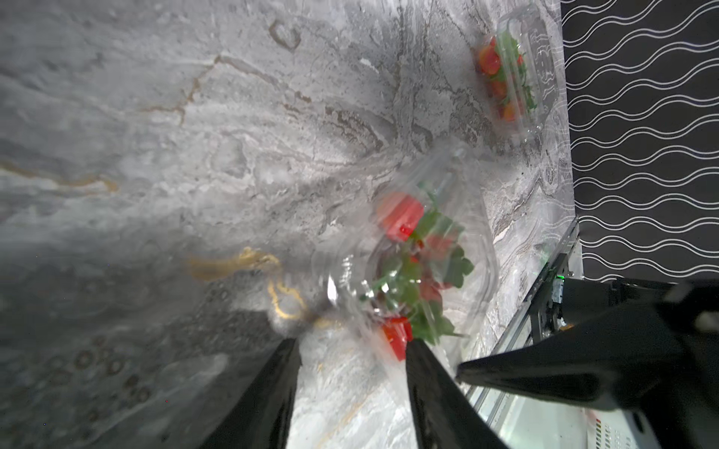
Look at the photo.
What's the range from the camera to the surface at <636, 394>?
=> The z-distance from the camera to the surface at <636, 394> is 10.4 cm.
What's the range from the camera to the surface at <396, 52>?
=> The z-distance from the camera to the surface at <396, 52> is 15.8 cm.
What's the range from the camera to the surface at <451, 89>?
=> The z-distance from the camera to the surface at <451, 89> is 20.3 cm.
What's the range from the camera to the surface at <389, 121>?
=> The z-distance from the camera to the surface at <389, 121> is 15.3 cm.
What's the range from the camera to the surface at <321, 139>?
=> The z-distance from the camera to the surface at <321, 139> is 12.1 cm.
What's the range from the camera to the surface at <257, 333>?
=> The z-distance from the camera to the surface at <257, 333> is 10.0 cm.
